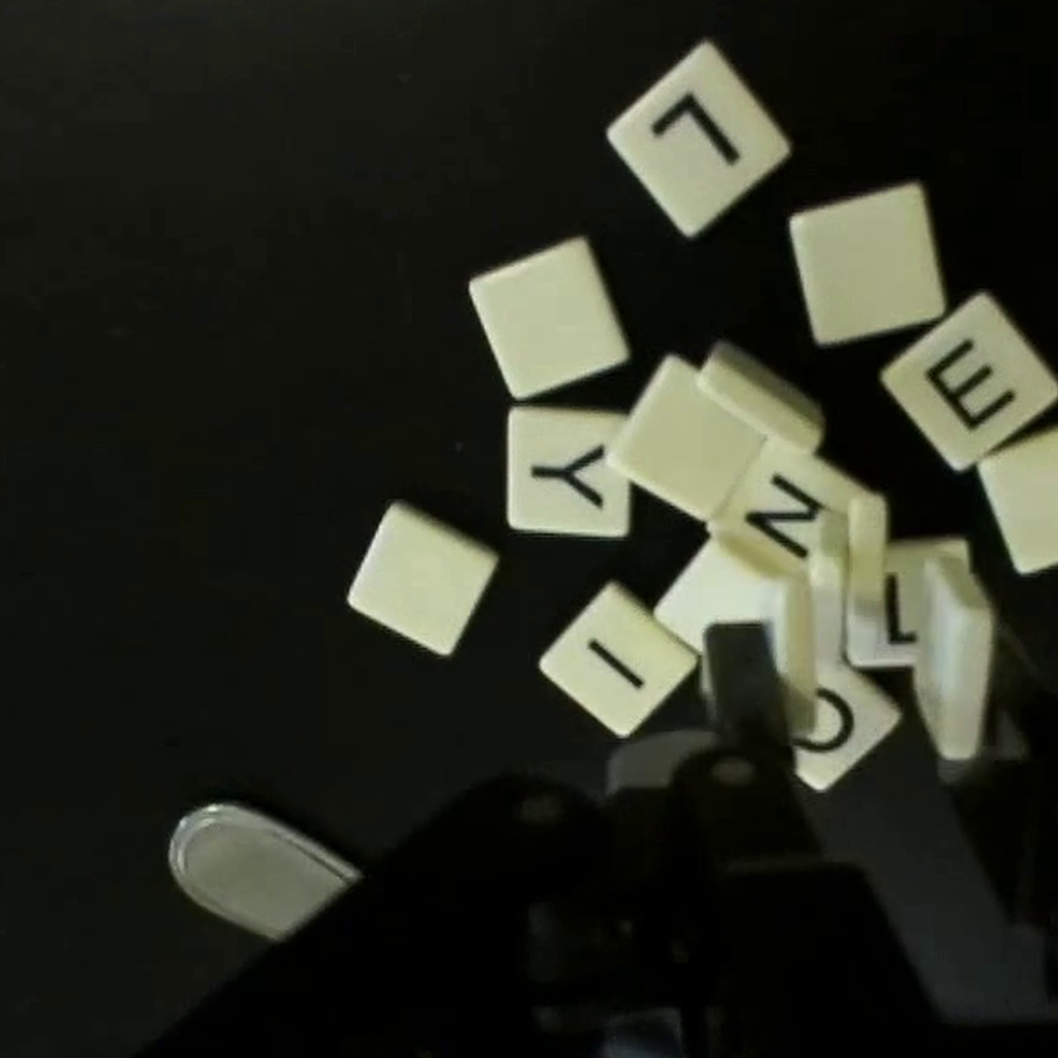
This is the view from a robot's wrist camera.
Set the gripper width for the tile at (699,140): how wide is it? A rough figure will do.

Around 19mm

